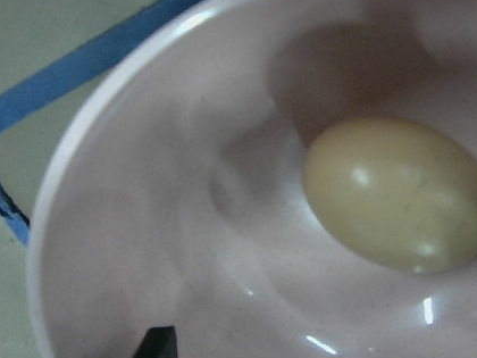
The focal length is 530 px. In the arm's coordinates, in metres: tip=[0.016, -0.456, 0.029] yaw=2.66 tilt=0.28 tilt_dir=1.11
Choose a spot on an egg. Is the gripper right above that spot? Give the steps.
Egg: pixel (392, 186)
Spot straight below the gripper: (328, 294)
Error right in the image ≈ 0.014 m
Error up in the image ≈ 0.053 m
Image right, in the arm's axes = (cos(yaw), sin(yaw)) = (cos(2.66), sin(2.66)) = (-0.886, 0.463)
Image up, in the arm's axes = (-sin(yaw), cos(yaw)) = (-0.463, -0.886)
Move = error right * image right + error up * image up = 0.014 * (-0.886, 0.463) + 0.053 * (-0.463, -0.886) = (-0.037, -0.040) m
Target = tip + move = (0.016, -0.456) + (-0.037, -0.040) = (-0.021, -0.496) m
Distance to move = sqrt((-0.037)^2 + (-0.040)^2) = 0.054 m
Lined up (within 0.02 m)? 0.054 >= 0.02, so no
